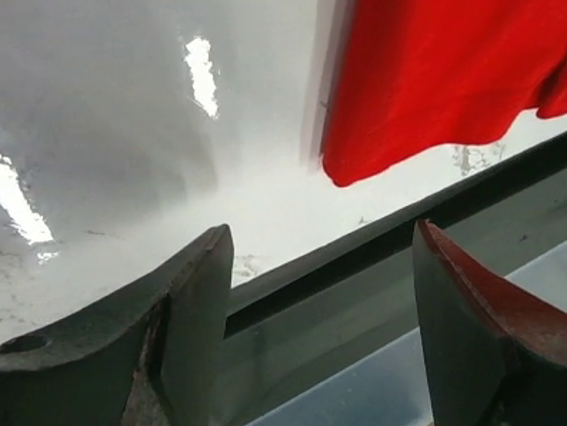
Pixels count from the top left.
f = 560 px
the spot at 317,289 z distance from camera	0.253 m
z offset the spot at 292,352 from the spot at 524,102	0.097 m
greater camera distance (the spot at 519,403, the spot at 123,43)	The spot at 123,43
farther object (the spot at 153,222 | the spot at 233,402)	The spot at 233,402
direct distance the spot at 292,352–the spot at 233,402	0.040 m
